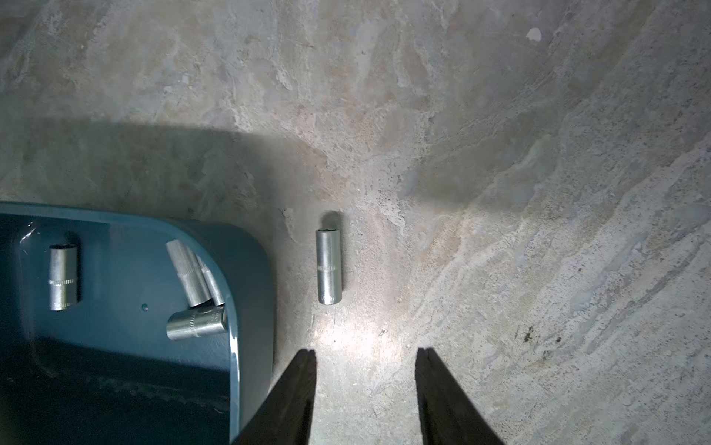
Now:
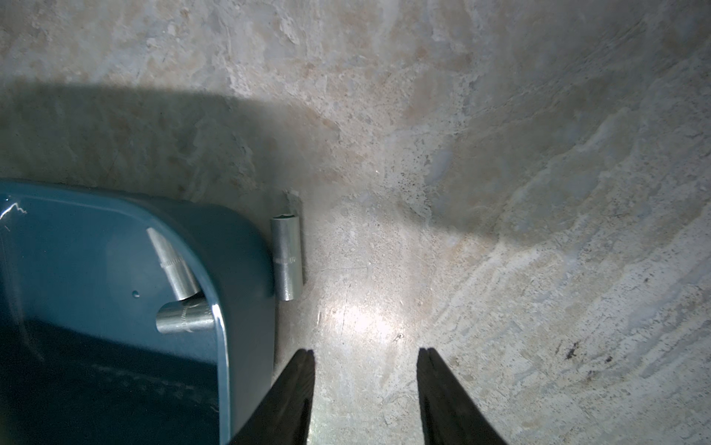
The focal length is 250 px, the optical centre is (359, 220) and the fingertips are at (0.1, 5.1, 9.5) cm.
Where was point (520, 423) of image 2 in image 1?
[491, 404]
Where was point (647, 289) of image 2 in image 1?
[581, 277]
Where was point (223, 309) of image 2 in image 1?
[236, 312]
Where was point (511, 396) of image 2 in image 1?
[482, 379]
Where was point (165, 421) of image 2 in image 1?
[171, 423]
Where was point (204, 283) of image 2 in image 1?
[221, 289]
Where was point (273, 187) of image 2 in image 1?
[271, 206]
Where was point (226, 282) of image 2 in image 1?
[237, 289]
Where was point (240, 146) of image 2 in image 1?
[243, 172]
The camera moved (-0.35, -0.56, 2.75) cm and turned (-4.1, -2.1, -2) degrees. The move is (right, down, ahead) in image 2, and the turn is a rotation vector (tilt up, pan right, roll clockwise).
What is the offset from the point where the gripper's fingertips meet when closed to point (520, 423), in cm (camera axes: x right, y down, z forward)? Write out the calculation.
In image 1: (491, 404)
Lens distortion: small
Corrected for the turn = (491, 404) rotated by (4.1, 2.1, 2) degrees = (490, 385)
Parallax in y = 385 - 423 = -38 px
Pixels from centre = 385 - 220 = 165 px
Depth = (focal length * move down - pixels from centre * move ahead) / parallax = (250 * (-0.56) - 165 * 2.75) / (-38) = (-140 - 453.75) / (-38) = -593.75 / (-38) = 15.6 cm
Right of the camera: about 10.1 cm
Down from the camera: about 11.9 cm
Offset = (right, down, depth) - fingertips = (10.1, 11.9, 15.6) - (0.1, 5.1, 9.5) = (10.0, 6.8, 6.1) cm
Would the fingertips close on that exact spot? no
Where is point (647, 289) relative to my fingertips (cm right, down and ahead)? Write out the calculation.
In image 1: (581, 277)
Lens distortion: small
Corrected for the turn = (581, 277) rotated by (4.1, 2.1, 2) degrees = (593, 268)
Parallax in x = 593 - 647 = -54 px
Pixels from centre = 593 - 359 = 234 px
Depth = (focal length * move right - pixels from centre * move ahead) / parallax = (250 * (-0.35) - 234 * 2.75) / (-54) = (-87.5 - 643.5) / (-54) = -731 / (-54) = 13.5 cm
Right of the camera: about 15.7 cm
Down from the camera: about 3.5 cm
Offset = (right, down, depth) - fingertips = (15.7, 3.5, 13.5) - (0.1, 5.1, 9.5) = (15.6, -1.6, 4.0) cm
Would the fingertips close on that exact spot? no
